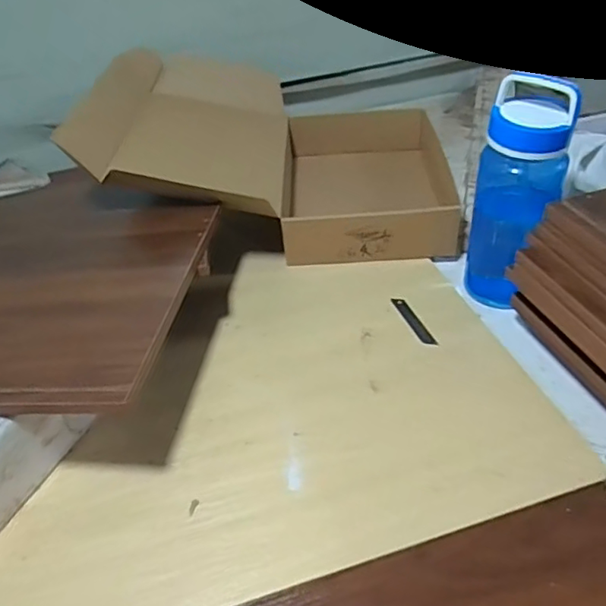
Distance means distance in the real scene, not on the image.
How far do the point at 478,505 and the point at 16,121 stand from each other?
3.822 ft

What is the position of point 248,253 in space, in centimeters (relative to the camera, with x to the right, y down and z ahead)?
(-8.6, -7.9, 90.7)

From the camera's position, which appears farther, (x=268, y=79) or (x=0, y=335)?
(x=268, y=79)

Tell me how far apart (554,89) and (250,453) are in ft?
1.692

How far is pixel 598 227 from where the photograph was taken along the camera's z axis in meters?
0.567

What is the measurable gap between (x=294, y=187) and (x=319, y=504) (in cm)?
62.5

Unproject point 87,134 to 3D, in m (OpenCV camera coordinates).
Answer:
(-0.311, -0.244, 0.825)

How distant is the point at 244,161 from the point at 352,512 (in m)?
0.574

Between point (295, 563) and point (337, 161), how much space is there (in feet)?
2.473

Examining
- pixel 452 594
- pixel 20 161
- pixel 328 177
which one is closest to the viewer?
pixel 452 594

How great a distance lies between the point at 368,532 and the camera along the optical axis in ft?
1.775

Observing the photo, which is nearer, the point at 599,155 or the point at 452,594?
the point at 452,594

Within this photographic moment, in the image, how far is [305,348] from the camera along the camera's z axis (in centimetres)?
73.7

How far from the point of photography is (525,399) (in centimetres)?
63.8

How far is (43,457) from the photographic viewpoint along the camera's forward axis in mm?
603

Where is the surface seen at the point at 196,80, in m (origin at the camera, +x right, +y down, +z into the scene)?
(-0.203, -0.423, 1.088)

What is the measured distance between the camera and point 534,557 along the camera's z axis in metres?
0.420

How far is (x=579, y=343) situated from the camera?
1.941ft

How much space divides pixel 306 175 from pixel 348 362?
0.468 meters

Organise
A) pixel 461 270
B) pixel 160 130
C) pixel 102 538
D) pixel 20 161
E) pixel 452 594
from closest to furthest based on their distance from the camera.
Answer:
pixel 452 594 → pixel 102 538 → pixel 461 270 → pixel 160 130 → pixel 20 161

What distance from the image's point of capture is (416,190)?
96.8 centimetres

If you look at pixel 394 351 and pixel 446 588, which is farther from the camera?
pixel 394 351

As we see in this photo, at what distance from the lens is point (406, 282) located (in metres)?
0.817
